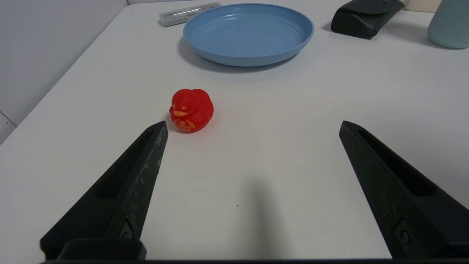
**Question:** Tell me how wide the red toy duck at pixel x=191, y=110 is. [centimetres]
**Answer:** approx. 4.4 centimetres

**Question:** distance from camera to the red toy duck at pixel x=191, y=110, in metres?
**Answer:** approx. 0.231 metres

